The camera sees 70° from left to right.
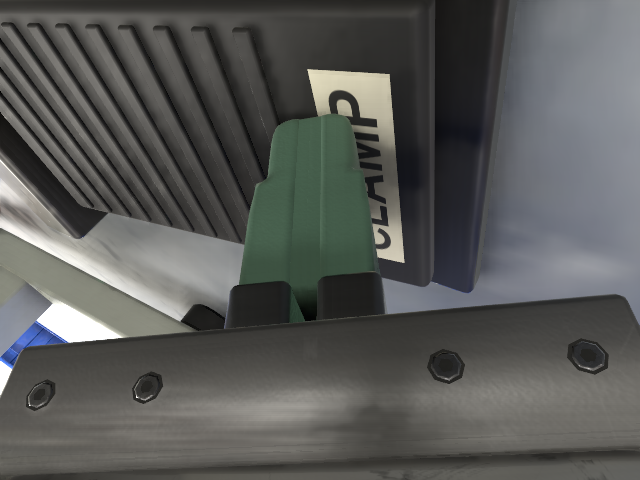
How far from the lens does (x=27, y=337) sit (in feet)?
9.691

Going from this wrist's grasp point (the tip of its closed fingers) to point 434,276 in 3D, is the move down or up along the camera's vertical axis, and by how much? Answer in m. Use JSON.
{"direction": "down", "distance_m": 0.034}

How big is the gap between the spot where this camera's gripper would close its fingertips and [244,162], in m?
0.030

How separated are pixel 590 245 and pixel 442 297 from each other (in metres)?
0.078

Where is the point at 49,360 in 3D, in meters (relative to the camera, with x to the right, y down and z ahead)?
(-0.044, 0.020, 0.074)

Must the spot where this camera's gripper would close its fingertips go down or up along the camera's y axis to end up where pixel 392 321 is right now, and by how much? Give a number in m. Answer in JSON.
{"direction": "down", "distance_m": 0.031}

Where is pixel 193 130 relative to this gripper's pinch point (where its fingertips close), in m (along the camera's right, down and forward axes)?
(-0.041, -0.015, 0.013)

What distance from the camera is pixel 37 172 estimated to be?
21.1cm

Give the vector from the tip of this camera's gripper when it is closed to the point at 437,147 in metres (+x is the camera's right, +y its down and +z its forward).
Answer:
(0.032, -0.007, 0.000)

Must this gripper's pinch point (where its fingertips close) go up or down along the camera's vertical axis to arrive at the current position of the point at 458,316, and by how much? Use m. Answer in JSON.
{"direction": "down", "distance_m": 0.030}

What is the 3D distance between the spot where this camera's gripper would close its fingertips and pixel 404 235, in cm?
3.3

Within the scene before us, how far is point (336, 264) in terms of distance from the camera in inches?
3.28

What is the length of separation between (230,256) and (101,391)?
0.807 feet

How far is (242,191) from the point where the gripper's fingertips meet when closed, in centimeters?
3.9

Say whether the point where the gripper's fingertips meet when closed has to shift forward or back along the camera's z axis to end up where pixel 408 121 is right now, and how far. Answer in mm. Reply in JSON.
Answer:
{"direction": "back", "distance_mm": 22}

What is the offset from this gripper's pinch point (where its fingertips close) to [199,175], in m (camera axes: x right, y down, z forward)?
(-0.043, -0.003, 0.028)

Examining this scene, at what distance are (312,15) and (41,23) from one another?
0.088 m

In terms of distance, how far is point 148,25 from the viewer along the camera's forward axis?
4.59 inches

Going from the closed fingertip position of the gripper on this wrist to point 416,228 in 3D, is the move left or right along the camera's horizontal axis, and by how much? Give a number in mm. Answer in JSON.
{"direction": "right", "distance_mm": 28}

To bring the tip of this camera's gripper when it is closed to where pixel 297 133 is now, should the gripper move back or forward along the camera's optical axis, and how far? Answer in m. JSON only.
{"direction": "back", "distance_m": 0.019}
